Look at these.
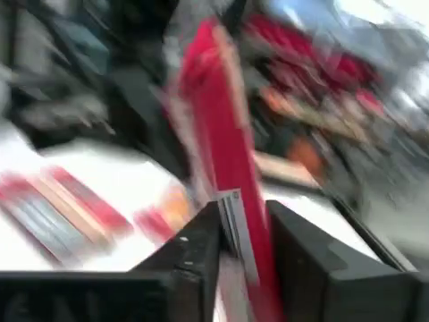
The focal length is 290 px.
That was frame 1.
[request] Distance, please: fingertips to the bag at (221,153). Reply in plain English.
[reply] Close to 3.3 centimeters.
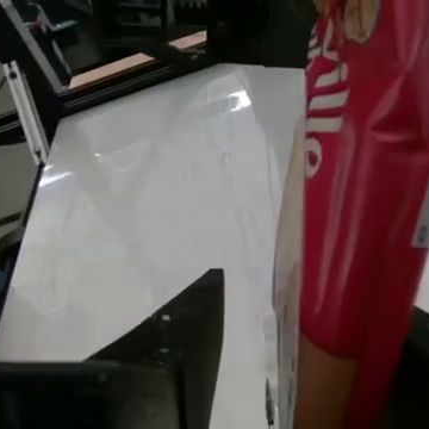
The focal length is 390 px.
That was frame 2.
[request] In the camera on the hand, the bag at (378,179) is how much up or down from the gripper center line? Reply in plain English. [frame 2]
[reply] About 4.1 centimeters up.
